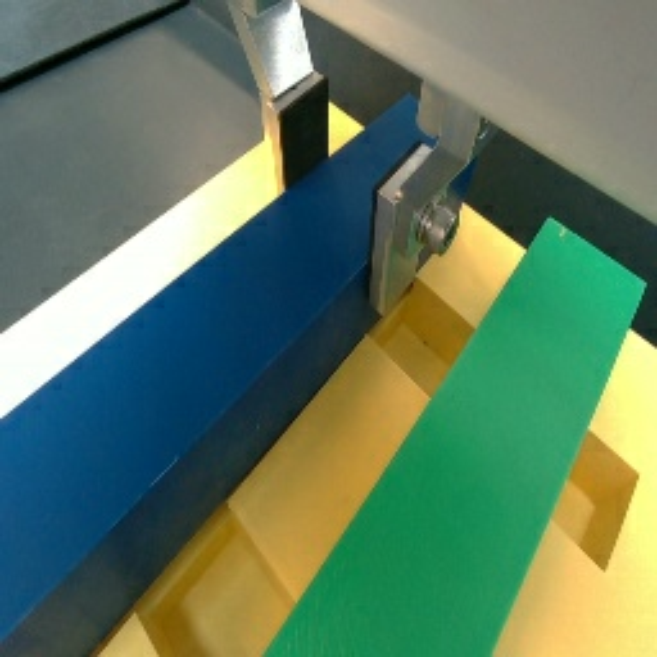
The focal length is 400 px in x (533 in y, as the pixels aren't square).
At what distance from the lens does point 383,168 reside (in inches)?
5.87

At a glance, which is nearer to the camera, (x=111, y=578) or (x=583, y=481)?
(x=111, y=578)

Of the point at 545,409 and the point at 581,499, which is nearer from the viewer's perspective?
the point at 545,409

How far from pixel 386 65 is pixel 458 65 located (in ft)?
0.78

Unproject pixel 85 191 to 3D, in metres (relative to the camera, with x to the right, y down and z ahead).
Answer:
(-0.155, -0.068, 0.262)

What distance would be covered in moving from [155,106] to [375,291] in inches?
10.24

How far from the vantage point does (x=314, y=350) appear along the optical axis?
0.13 meters

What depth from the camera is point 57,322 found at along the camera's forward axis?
15.3 cm

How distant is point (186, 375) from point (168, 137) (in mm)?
234

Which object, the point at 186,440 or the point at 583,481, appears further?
the point at 583,481

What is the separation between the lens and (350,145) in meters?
0.15

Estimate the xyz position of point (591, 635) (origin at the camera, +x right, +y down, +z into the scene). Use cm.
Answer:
(7.7, 6.6, 11.4)

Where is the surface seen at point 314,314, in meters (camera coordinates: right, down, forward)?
(-0.002, -0.003, 0.115)

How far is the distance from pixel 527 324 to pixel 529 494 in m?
0.04

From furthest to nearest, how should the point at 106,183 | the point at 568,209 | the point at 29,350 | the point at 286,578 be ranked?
the point at 106,183, the point at 568,209, the point at 29,350, the point at 286,578

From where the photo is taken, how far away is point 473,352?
12.3 centimetres

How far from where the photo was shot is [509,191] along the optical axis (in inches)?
9.71

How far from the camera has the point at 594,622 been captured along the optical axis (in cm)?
11.5

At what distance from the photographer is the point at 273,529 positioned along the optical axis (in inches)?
4.87

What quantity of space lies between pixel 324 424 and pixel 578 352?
8.3 centimetres

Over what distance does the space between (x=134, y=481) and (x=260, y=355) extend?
38 mm

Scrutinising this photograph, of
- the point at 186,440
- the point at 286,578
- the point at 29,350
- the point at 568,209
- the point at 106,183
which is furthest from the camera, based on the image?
the point at 106,183

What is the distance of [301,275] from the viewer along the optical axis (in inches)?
4.81
